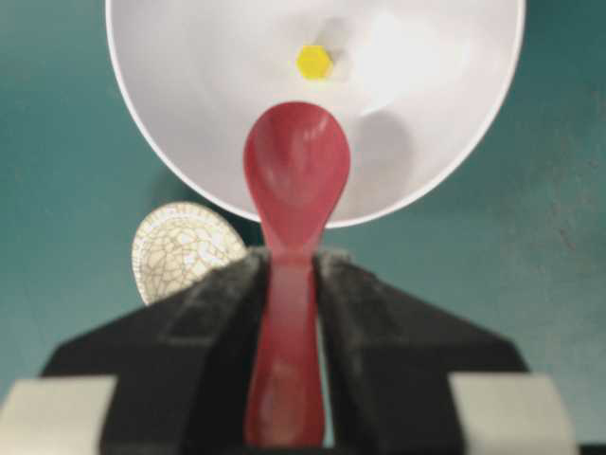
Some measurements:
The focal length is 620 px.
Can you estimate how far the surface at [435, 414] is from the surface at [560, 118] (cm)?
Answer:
21.9 centimetres.
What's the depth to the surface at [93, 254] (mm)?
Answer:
341 millimetres.
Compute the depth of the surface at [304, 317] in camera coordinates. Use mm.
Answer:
152 millimetres.
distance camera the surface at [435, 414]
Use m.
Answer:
0.074 metres.
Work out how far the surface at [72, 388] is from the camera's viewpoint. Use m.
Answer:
0.076 metres.
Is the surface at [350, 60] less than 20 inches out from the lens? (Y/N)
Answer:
Y.
